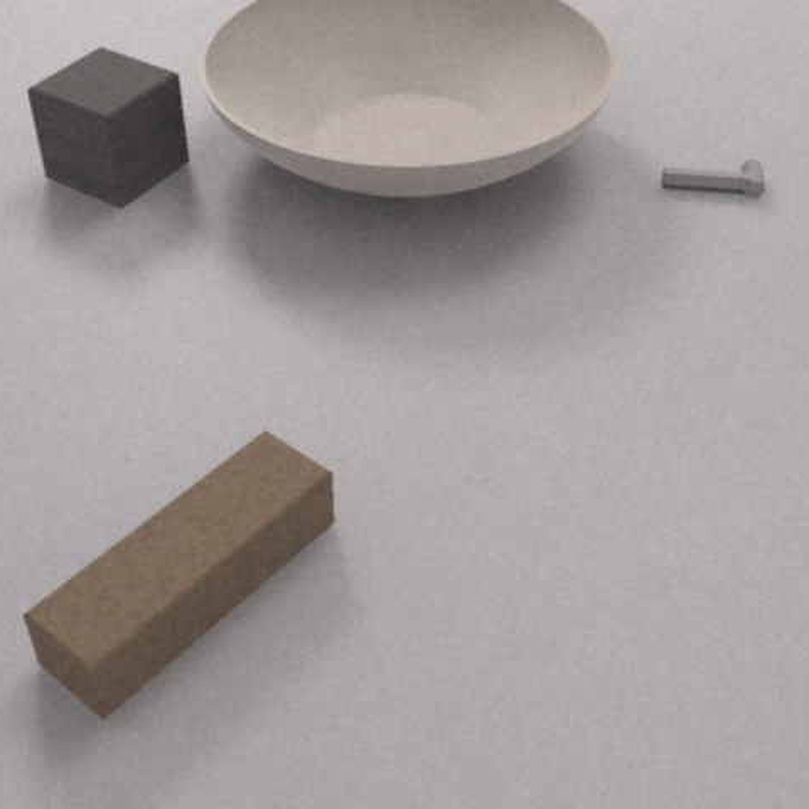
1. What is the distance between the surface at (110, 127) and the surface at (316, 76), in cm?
11 cm.
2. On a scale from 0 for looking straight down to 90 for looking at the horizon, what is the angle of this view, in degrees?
47 degrees.
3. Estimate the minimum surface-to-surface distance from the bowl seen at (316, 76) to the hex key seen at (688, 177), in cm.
4 cm.
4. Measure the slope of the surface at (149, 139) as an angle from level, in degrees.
90 degrees.
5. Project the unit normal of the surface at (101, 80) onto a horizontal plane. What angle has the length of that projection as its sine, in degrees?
0 degrees.
